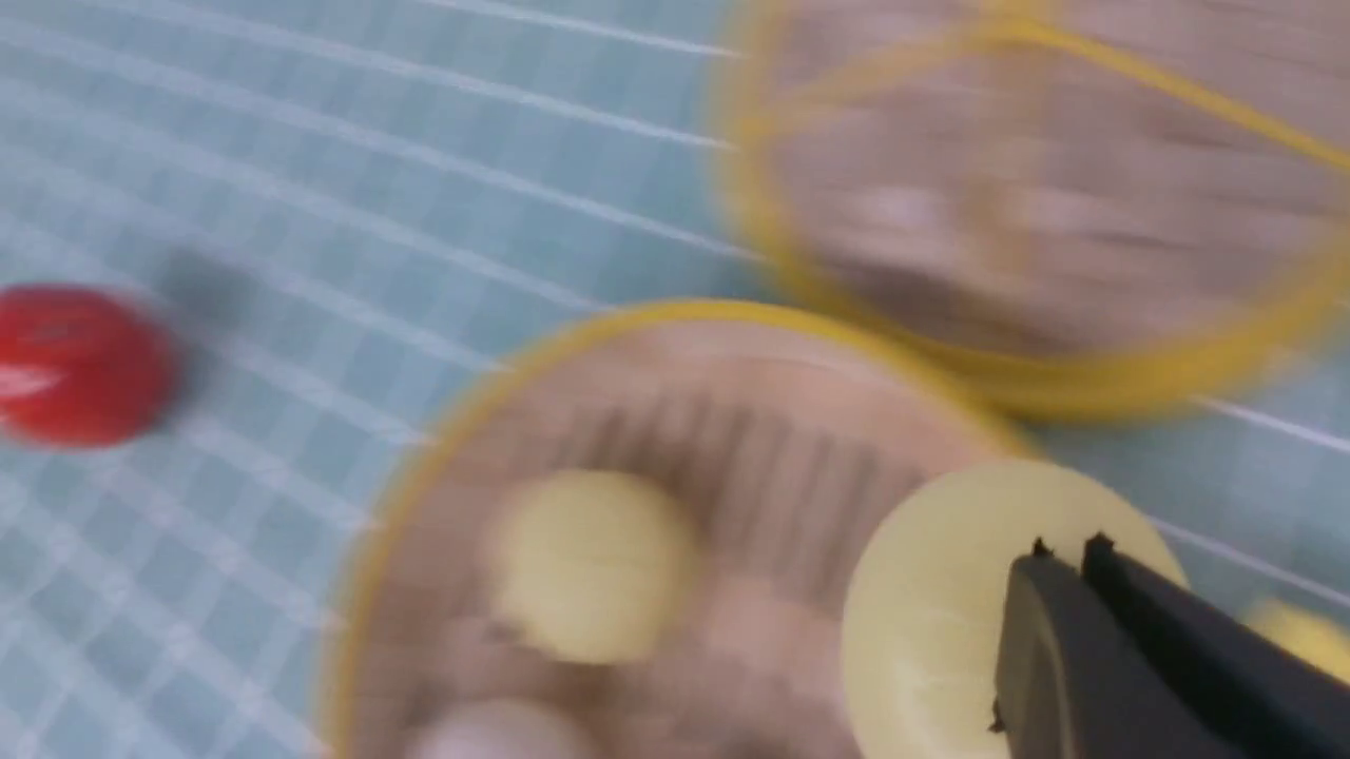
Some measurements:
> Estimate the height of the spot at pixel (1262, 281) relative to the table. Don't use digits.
Two centimetres.
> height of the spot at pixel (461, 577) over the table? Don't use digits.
Three centimetres.
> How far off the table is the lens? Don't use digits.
Twenty-nine centimetres.
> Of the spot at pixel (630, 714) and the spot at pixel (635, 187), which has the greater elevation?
The spot at pixel (630, 714).
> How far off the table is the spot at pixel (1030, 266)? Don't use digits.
Two centimetres.
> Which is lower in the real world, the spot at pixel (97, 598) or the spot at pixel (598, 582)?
The spot at pixel (97, 598).
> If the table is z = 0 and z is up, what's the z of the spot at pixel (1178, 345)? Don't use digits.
Two centimetres.
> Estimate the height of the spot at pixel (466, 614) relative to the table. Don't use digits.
Three centimetres.
